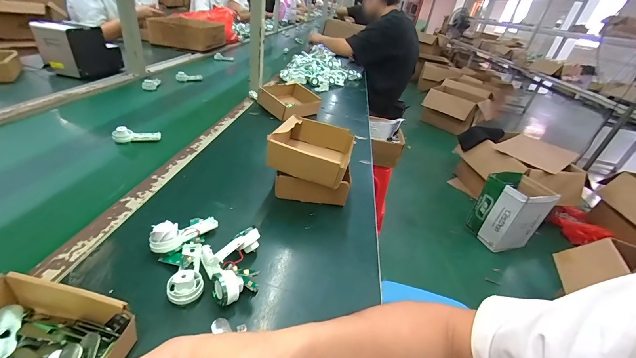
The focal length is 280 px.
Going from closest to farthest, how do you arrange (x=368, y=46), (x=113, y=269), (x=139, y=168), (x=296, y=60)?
1. (x=113, y=269)
2. (x=139, y=168)
3. (x=296, y=60)
4. (x=368, y=46)

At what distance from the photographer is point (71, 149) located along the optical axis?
0.619 metres

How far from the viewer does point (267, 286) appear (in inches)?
14.92

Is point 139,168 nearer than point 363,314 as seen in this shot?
No

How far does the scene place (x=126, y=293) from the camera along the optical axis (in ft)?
1.117

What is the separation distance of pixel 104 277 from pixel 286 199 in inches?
11.46

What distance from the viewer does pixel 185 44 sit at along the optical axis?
1.408 m

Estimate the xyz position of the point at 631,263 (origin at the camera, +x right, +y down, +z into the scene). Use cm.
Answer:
(120.5, 32.4, 108.0)

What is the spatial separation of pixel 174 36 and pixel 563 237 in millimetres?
2500

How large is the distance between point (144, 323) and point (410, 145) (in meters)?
2.660

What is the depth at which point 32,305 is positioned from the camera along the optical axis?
0.294 metres

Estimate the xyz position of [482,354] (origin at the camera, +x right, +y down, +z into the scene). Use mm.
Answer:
(155, 164, 263)

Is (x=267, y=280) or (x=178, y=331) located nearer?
(x=178, y=331)

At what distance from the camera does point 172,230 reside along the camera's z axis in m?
0.386

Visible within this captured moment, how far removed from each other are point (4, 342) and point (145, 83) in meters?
0.832

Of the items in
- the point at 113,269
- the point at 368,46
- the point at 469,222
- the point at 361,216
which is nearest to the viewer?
the point at 113,269

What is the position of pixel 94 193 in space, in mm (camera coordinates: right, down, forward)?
(-396, 26, 496)

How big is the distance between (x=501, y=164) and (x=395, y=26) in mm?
1151

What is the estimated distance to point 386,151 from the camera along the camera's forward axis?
1.321 metres

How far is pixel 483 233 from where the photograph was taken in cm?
167.3

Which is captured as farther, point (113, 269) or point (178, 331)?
point (113, 269)

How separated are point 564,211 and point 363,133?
2.024 meters

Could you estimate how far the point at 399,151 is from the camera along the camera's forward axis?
1.302 metres
